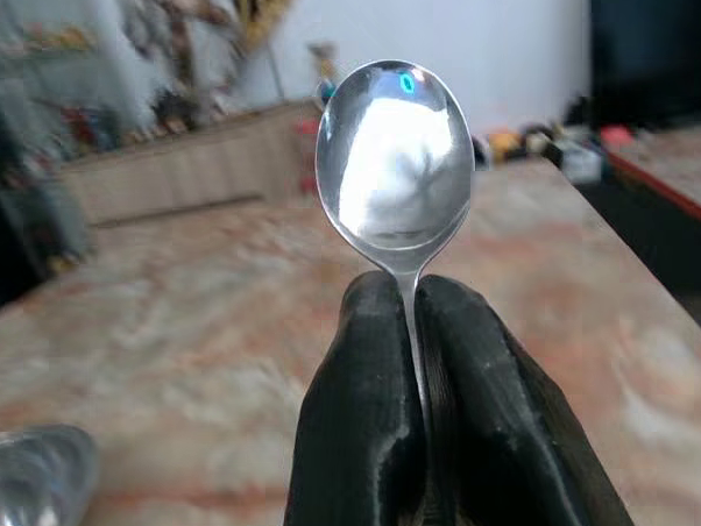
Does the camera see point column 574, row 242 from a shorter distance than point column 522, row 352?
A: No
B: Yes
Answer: A
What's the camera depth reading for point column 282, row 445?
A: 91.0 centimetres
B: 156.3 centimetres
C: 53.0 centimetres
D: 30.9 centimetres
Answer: D
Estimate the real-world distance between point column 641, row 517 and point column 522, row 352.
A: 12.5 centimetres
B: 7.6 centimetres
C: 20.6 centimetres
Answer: C
